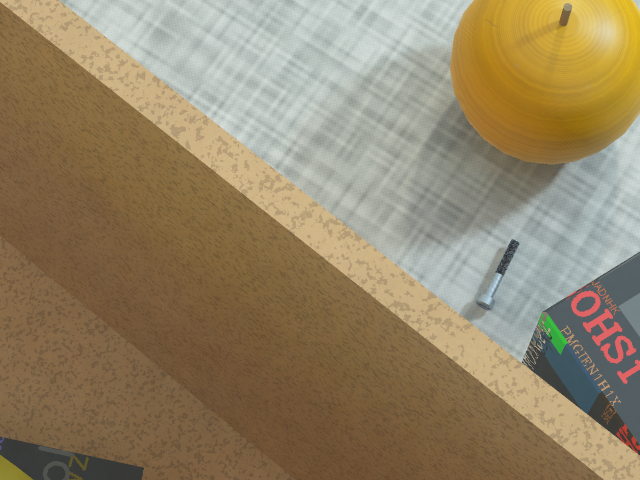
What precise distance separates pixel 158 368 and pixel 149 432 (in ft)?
0.065

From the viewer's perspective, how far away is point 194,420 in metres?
0.571

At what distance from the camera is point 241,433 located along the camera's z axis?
22.34 inches

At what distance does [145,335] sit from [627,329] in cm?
13.8

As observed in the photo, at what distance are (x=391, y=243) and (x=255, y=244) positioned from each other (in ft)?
0.690

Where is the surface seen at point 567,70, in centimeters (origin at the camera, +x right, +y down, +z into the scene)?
(7.2, -4.9, 55.4)

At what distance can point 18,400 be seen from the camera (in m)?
0.572

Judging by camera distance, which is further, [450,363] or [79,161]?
[79,161]

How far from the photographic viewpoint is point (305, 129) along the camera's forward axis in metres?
0.606

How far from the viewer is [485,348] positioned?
0.353 m

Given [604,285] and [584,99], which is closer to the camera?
[604,285]

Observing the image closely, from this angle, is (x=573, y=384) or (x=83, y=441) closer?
(x=573, y=384)

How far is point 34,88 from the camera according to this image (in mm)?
412

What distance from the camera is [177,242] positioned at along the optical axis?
0.432m

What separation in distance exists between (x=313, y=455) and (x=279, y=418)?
0.052ft

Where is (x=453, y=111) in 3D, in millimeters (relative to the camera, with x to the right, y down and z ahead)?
(42, -41, 608)

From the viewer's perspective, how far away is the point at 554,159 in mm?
575

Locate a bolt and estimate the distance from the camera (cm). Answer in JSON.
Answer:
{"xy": [497, 278], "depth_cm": 58.5}
